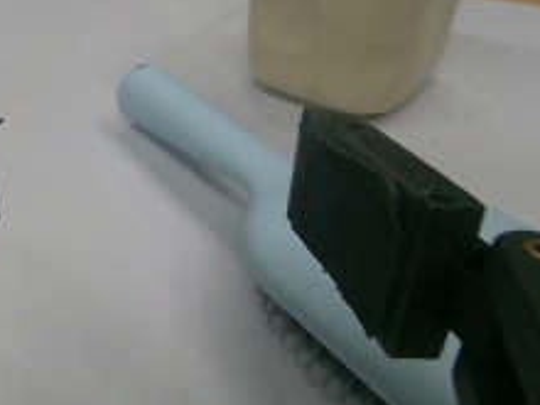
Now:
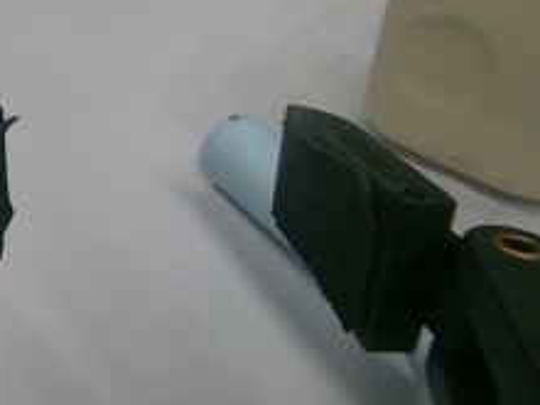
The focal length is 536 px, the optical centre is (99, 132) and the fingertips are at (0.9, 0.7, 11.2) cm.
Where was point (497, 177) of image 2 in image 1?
[338, 100]
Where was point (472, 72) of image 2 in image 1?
[306, 17]
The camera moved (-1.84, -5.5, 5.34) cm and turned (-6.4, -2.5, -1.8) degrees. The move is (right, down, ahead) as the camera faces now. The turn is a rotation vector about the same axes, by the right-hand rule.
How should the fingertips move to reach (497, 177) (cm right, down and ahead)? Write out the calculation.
Same point in image 1: (338, 100)
Lens distortion: small
Corrected for the turn = (338, 100) rotated by (6.4, 2.5, 1.8) degrees = (372, 46)
Disparity in y = 46 - 177 = -131 px
Pixels from centre = 46 - 132 = -86 px
Depth = (focal length * move down - pixels from centre * move ahead) / disparity = (536 * (-5.5) - (-86) * 5.34) / (-131) = (-2948 - (-459.24)) / (-131) = -2488.76 / (-131) = 19.0 cm
Right of the camera: about 14.3 cm
Down from the camera: about 1.6 cm
Offset = (right, down, depth) - fingertips = (14.3, 1.6, 19.0) - (0.9, 0.7, 11.2) = (13.4, 0.9, 7.8) cm
Would closing now pinch that exact spot? no
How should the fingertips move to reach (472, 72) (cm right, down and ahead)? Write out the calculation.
Same point in image 1: (306, 17)
Lens distortion: small
Corrected for the turn = (306, 17) rotated by (6.4, 2.5, 1.8) degrees = (345, -43)
Disparity in x = 345 - 472 = -127 px
Pixels from centre = 345 - 99 = 246 px
Depth = (focal length * move right - pixels from centre * move ahead) / disparity = (536 * (-1.84) - 246 * 5.34) / (-127) = (-986.24 - 1313.64) / (-127) = -2299.88 / (-127) = 18.1 cm
Right of the camera = (x - centre x) * depth / focal length = (472 - 99) * 18.1 / 536 = 12.6 cm
Down from the camera = (y - centre y) * depth / focal length = (72 - 132) * 18.1 / 536 = -2.0 cm
Offset = (right, down, depth) - fingertips = (12.6, -2.0, 18.1) - (0.9, 0.7, 11.2) = (11.7, -2.7, 6.9) cm
Would closing now pinch that exact spot? no
